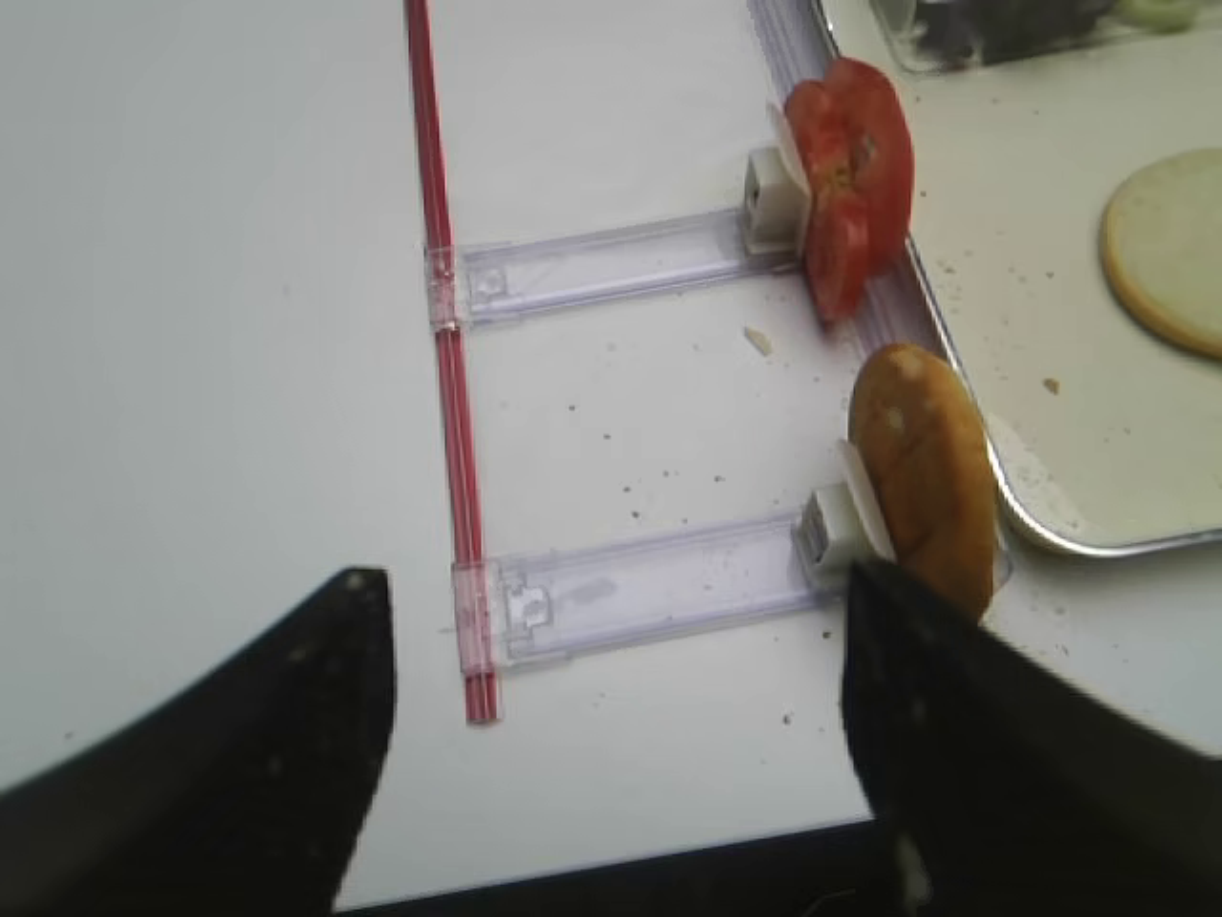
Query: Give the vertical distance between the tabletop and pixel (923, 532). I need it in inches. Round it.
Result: Roughly 3 inches.
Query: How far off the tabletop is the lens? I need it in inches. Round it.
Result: Roughly 13 inches.
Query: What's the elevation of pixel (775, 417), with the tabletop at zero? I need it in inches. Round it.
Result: Roughly 0 inches.
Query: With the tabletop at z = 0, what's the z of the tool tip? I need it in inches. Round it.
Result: Roughly 8 inches.
